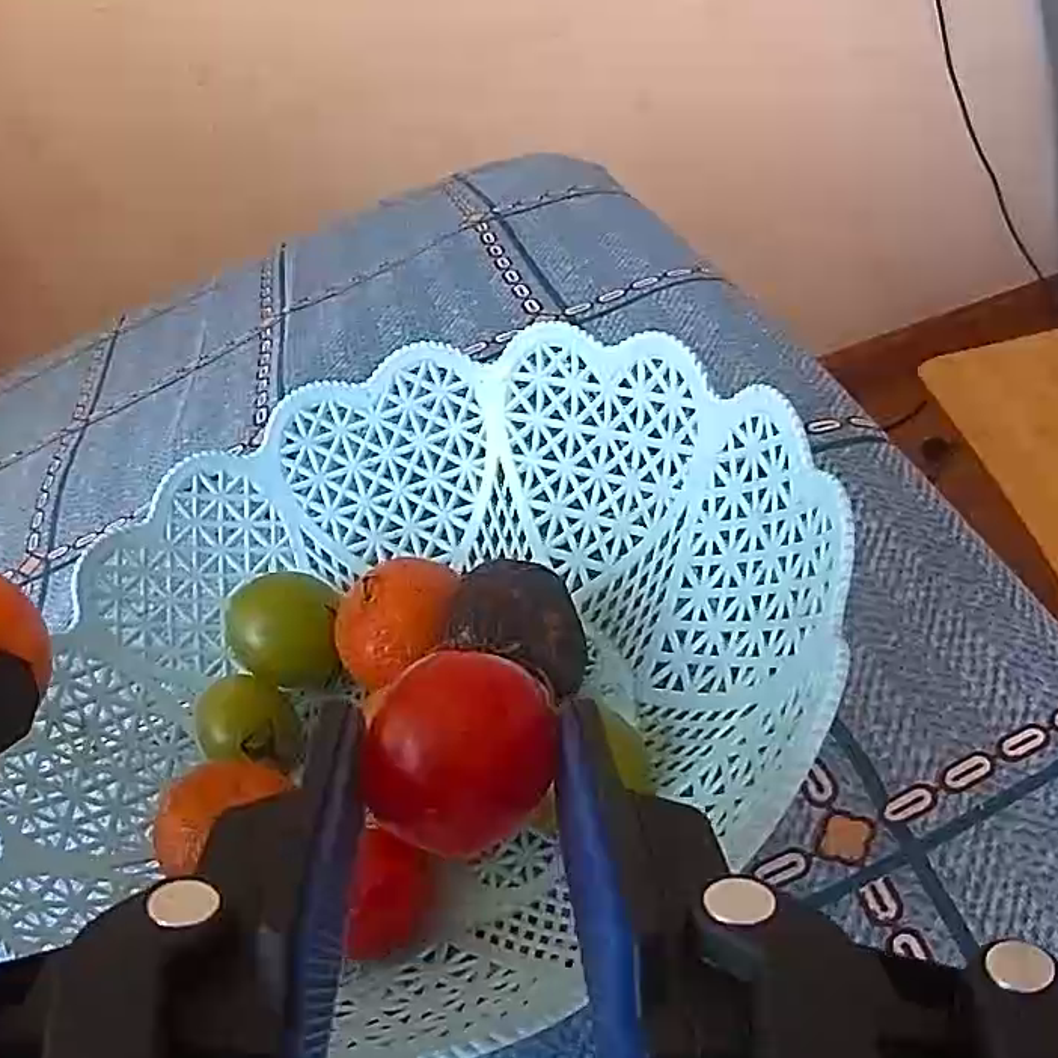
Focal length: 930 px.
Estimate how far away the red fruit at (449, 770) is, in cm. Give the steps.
Actual size: about 2.7 cm
Edges: (414, 842), (506, 659)
Size in pixels = sqrt((506 - 414)^2 + (842 - 659)^2) = 205 px
Distance = focal length * actual size / size in pixels = 930 * 2.7 / 205 = 12.2 cm
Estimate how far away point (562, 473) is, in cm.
26.5
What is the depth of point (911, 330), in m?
1.379
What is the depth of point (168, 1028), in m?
0.062
